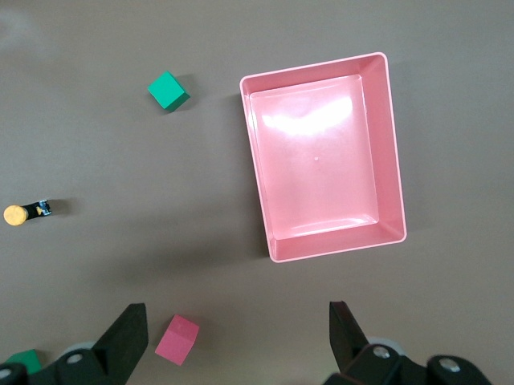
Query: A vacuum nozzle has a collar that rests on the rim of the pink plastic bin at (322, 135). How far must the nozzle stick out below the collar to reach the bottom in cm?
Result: 8.5 centimeters
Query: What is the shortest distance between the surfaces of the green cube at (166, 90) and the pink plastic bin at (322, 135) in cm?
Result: 10.3 centimeters
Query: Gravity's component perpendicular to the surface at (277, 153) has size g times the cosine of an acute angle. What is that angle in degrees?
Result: 0°
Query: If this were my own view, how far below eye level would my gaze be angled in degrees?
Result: 81°
